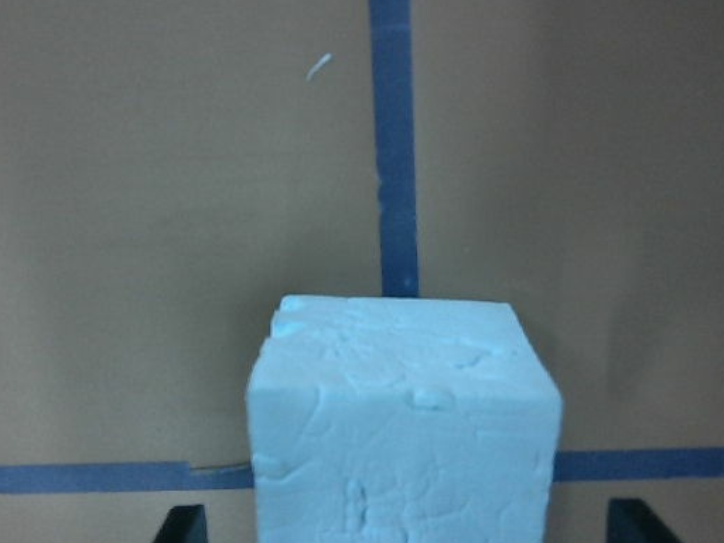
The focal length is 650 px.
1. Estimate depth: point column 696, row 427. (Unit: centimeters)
18.3 centimeters
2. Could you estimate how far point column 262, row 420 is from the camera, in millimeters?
120 millimeters
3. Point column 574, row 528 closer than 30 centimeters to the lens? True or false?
True
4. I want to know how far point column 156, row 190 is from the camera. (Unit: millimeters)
171 millimeters
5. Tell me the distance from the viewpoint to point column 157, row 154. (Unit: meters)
0.168 meters
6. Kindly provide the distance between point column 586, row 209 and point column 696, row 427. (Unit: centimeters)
7.1 centimeters
